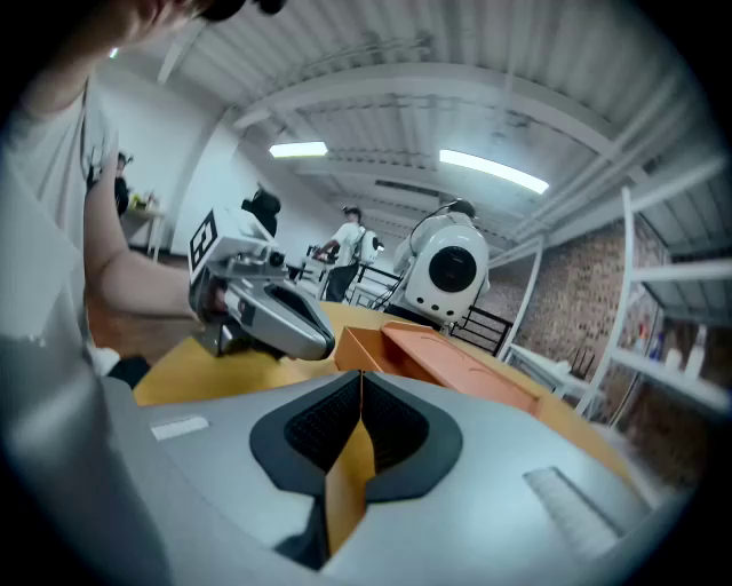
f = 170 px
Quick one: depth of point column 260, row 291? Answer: 14.3 centimetres
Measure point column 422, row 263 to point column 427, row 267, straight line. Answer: 2.4 centimetres
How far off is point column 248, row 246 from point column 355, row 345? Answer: 17.2 centimetres
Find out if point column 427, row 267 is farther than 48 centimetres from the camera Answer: yes
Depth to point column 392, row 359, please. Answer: 31.7 centimetres
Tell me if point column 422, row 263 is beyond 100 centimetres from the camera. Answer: no
